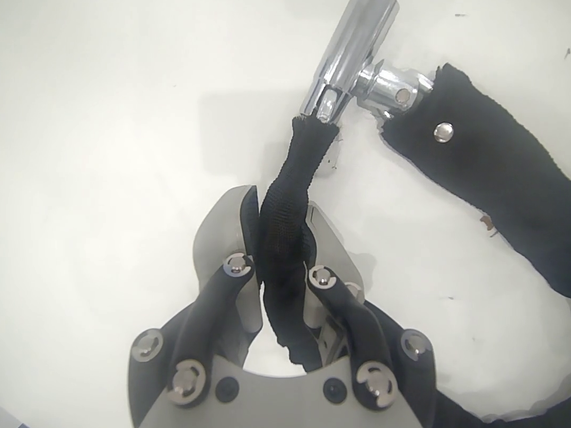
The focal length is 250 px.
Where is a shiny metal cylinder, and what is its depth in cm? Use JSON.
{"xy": [370, 13], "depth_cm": 8.4}
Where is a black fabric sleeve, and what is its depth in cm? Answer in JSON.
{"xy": [492, 162], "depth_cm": 9.2}
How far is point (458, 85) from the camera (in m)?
0.089
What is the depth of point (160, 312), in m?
0.166
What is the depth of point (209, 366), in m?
0.063
